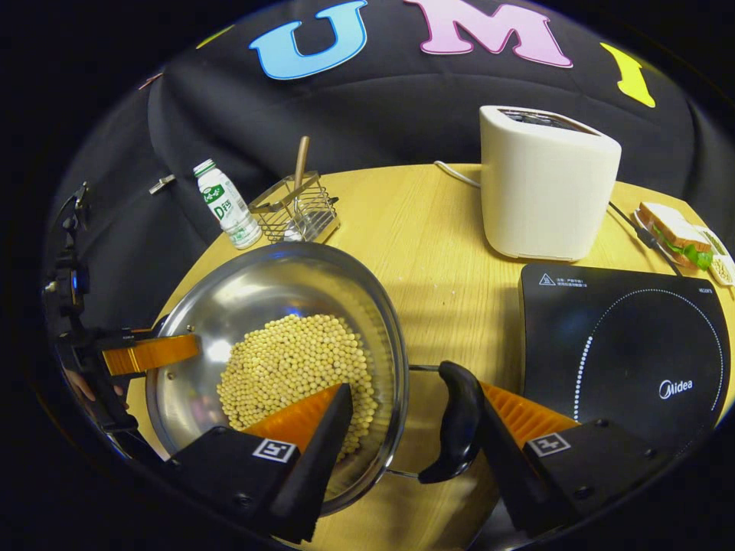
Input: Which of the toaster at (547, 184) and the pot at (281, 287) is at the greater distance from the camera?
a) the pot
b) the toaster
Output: a
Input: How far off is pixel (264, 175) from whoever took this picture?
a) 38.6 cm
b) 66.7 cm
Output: b
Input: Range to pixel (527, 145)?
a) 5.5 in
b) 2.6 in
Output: a
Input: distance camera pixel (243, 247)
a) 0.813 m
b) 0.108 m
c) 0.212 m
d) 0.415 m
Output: d
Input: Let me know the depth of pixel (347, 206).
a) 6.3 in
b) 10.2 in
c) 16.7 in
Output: c
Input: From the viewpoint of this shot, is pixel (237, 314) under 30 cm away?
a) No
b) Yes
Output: b
